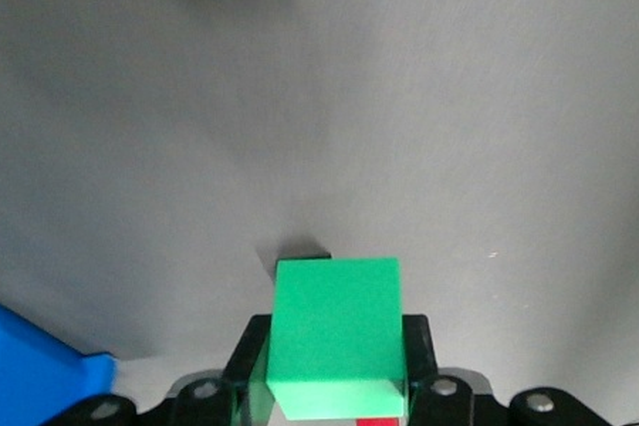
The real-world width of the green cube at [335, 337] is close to 0.03 meters.
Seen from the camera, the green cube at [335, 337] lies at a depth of 0.14 meters.
